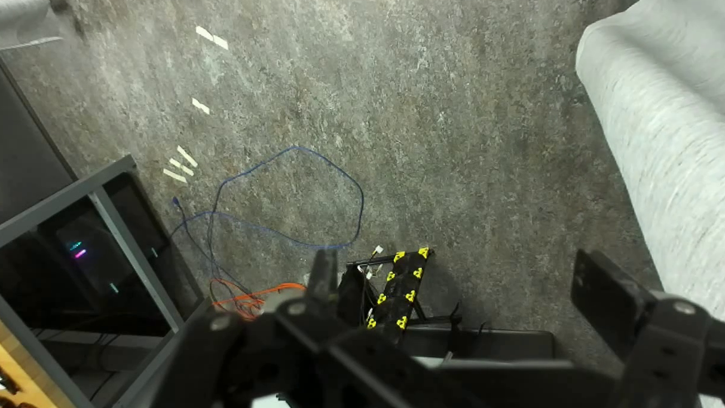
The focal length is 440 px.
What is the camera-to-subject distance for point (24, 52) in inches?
73.47

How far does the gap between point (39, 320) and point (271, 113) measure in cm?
172.8

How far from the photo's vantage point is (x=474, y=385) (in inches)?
3.42

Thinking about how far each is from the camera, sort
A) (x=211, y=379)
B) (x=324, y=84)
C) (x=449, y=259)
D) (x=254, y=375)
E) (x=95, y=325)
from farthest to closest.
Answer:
(x=95, y=325) → (x=449, y=259) → (x=324, y=84) → (x=254, y=375) → (x=211, y=379)

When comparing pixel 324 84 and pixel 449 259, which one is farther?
pixel 449 259

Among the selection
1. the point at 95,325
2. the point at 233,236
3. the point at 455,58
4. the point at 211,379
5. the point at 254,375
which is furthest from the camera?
the point at 95,325

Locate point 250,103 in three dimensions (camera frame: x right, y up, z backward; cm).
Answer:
(-41.3, 36.9, -162.5)

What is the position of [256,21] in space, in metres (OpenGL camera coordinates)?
(-0.346, 0.598, -1.447)

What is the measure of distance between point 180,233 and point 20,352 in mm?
777

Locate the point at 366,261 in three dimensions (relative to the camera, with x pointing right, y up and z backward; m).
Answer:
(0.015, -0.230, -1.745)

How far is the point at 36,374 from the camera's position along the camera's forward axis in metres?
1.601

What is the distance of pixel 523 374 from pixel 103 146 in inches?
90.25

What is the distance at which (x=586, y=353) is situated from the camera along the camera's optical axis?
169.6cm

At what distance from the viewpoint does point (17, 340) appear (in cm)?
156.0

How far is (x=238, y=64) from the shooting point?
1.557 meters

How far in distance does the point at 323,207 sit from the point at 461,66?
0.771m

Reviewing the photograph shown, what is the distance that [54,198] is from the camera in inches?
66.71

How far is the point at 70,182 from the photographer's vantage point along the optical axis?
2.226 m

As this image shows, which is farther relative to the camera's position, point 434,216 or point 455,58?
point 434,216

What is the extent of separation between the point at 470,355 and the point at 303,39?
128.7 centimetres

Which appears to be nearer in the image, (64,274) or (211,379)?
(211,379)

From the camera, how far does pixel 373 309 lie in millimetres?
1476

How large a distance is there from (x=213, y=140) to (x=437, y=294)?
1.106 meters
